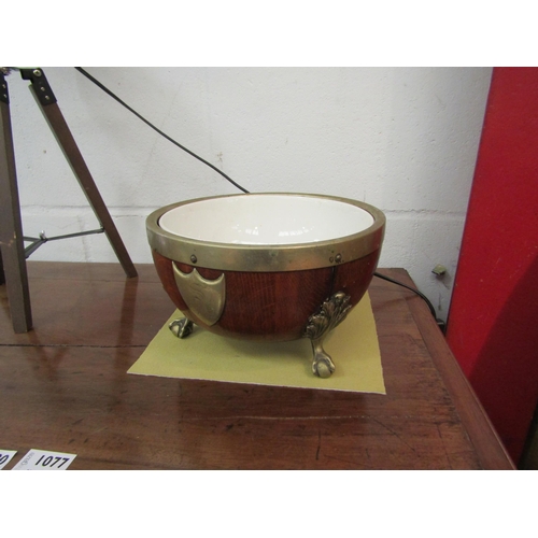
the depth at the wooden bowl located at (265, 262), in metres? I'd estimate 0.480 metres.
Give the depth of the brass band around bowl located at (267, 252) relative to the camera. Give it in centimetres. I'd estimate 47.8 centimetres.
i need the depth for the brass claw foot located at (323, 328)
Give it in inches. It's 20.9 inches away.
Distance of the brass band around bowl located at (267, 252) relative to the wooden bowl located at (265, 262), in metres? I'd say 0.009 metres.
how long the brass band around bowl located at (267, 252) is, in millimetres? close to 202 millimetres
